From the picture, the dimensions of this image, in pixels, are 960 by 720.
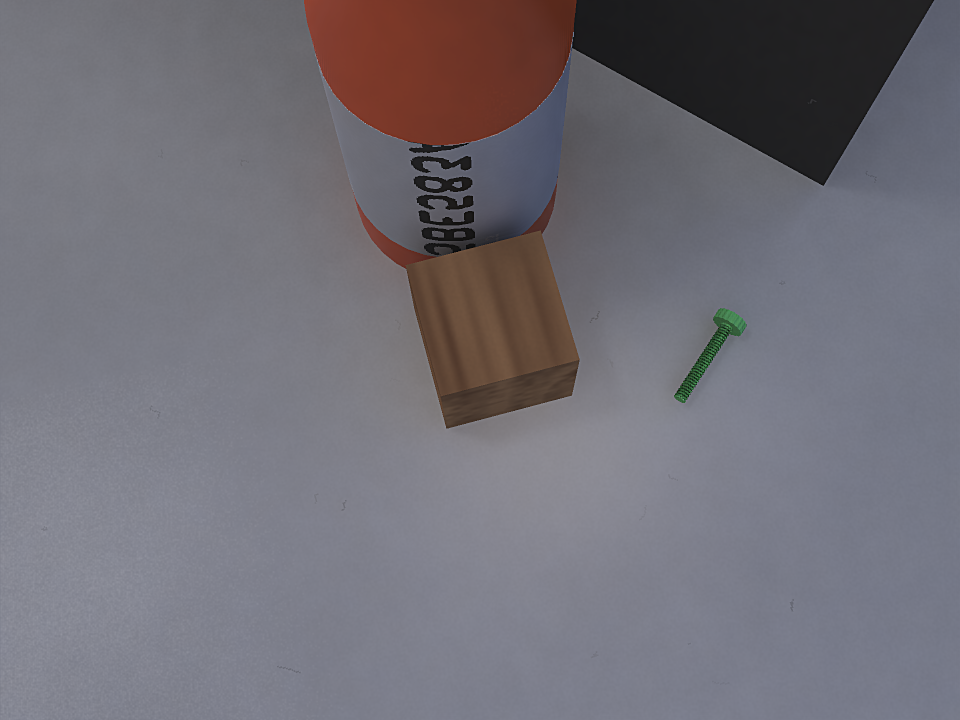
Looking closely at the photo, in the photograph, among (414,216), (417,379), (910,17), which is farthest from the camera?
(417,379)

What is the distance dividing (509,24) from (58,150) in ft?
0.472

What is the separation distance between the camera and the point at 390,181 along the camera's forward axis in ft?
0.813

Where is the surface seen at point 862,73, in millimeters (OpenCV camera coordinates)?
(75, -56, 254)

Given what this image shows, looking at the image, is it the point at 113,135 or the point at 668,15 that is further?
the point at 113,135

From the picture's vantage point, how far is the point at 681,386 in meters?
0.283

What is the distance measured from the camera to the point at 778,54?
26.4 centimetres

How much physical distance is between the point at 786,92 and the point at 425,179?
86mm

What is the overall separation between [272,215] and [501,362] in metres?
0.074

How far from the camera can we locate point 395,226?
271 mm

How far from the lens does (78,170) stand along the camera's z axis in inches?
11.96

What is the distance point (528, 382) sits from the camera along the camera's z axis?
26.6 cm

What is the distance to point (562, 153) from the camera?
0.303m

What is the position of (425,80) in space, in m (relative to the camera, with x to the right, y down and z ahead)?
(-0.009, -0.045, 0.210)

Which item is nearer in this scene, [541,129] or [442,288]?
[541,129]

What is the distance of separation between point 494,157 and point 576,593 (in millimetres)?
97

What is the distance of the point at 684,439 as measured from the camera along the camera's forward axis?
0.284 meters
